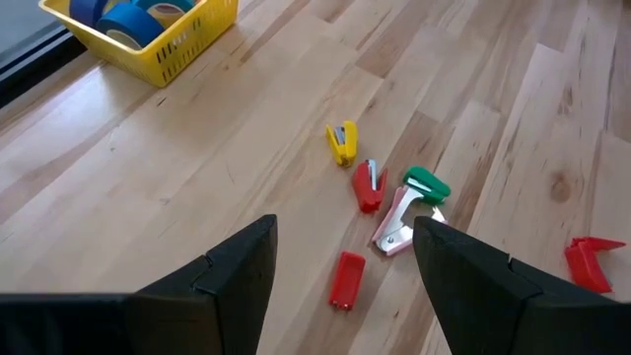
<question>the depth at pixel <551, 191>?</question>
<answer>11.6 in</answer>
<question>the depth at pixel <272, 186>?</question>
<answer>10.7 in</answer>
<question>the depth at pixel <243, 54>?</question>
<answer>13.4 in</answer>
<question>the depth at pixel <385, 318>?</question>
<answer>9.1 in</answer>
<question>the depth at pixel <476, 166>?</question>
<answer>11.8 in</answer>
<question>the depth at pixel <537, 38>?</question>
<answer>15.7 in</answer>
<question>In this picture, how far from the camera is pixel <250, 17>?</question>
<answer>14.5 in</answer>
